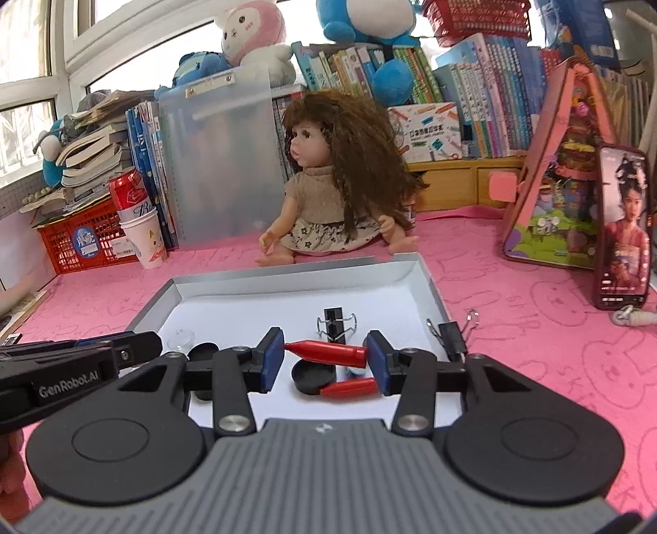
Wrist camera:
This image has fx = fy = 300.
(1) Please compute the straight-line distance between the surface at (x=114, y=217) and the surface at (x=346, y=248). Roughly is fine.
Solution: 0.48 m
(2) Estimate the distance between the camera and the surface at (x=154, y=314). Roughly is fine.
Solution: 0.31 m
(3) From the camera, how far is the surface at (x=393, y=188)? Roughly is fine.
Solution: 0.38 m
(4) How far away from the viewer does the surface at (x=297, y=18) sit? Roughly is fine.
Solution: 0.49 m
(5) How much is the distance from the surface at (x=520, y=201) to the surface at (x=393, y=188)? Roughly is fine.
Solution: 0.16 m
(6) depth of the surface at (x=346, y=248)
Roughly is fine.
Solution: 0.41 m
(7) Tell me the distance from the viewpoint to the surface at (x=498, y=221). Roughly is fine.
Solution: 0.44 m
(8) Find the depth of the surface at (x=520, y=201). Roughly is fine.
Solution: 0.30 m
